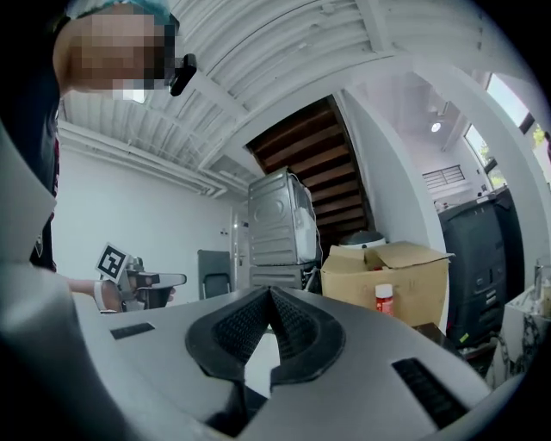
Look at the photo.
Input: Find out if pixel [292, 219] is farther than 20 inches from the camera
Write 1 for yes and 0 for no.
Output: 1
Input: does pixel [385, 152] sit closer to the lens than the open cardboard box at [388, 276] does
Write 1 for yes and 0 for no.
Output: 0
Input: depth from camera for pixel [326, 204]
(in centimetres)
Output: 213.0 centimetres
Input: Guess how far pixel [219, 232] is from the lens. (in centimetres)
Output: 244.0 centimetres
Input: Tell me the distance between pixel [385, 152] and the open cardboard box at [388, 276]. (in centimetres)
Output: 91.2 centimetres
